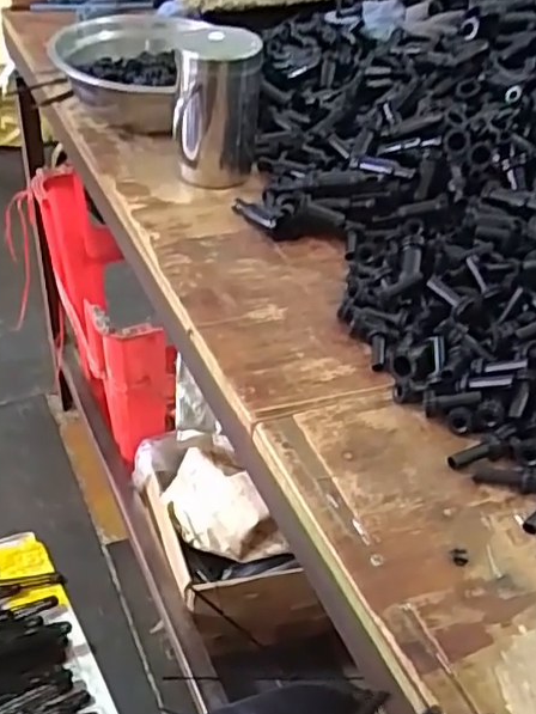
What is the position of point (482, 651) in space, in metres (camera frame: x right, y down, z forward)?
(0.117, 0.161, 0.382)

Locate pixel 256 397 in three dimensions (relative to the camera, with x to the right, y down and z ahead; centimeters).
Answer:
(-0.9, 3.2, 52.3)

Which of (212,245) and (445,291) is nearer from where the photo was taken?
(445,291)

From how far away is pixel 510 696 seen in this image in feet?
1.192

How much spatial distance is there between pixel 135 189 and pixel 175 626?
1.940ft

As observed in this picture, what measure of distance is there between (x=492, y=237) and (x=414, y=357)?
13.8cm

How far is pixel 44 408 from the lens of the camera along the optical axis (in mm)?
1481

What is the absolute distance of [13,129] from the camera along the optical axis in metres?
2.270

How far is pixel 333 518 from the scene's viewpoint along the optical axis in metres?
0.439

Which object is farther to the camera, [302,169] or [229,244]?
[302,169]

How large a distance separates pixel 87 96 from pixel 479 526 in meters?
0.629

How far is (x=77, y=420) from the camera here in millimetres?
1447

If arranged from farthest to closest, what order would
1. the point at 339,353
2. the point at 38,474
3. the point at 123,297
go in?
the point at 123,297 > the point at 38,474 > the point at 339,353

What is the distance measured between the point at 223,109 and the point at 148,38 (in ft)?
0.820

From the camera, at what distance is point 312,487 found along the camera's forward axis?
0.463m

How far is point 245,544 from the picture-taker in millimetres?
1008

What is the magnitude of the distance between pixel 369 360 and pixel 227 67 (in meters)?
0.298

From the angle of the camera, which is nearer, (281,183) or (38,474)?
(281,183)

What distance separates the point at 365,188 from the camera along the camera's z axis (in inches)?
27.86

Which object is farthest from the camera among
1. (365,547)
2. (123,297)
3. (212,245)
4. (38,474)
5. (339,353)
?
(123,297)

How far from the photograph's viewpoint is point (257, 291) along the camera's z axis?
62.5cm

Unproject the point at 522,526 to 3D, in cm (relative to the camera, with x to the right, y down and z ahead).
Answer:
(15.7, 10.8, 45.2)

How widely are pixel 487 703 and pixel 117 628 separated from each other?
0.881 m
